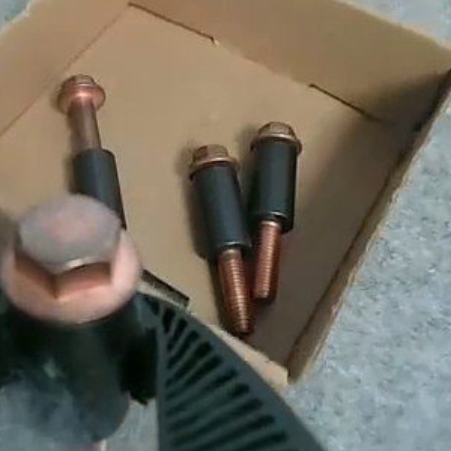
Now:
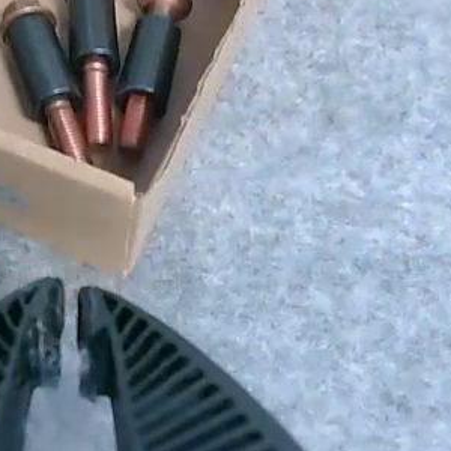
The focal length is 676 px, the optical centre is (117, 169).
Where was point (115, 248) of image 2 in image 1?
hidden
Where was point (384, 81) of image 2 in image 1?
out of view
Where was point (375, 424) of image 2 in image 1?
out of view
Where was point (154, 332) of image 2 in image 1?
on the gripper
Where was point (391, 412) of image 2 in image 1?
out of view
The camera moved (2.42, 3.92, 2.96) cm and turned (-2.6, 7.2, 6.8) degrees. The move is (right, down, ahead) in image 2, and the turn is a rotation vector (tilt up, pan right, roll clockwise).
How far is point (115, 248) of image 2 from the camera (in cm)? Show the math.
Same point in image 1: hidden, so can't triangulate
Estimated depth ~ 19.3 cm
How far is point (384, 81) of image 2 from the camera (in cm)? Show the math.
Same point in image 1: out of view, so can't triangulate
Estimated depth ~ 25.1 cm
